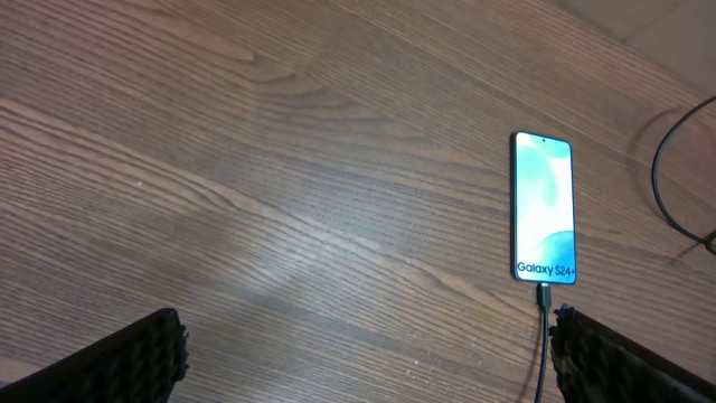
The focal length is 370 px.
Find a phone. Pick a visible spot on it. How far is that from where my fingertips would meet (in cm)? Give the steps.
Where the fingertips would meet: at (355, 331), depth ≈ 9.5 cm
Phone: at (543, 186), depth ≈ 38.4 cm
Forward = object depth − fingertip depth = 38.4 − 9.5 = 28.9 cm
Right of the fingertips ≈ 19.6 cm
Down from the fingertips ≈ -5.1 cm
Distance = √(forward² + right² + down²) = √(28.9² + 19.6² + (-5.1)²) = 35.3 cm
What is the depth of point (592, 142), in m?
0.43
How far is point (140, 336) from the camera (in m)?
0.08
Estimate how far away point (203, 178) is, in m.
0.29
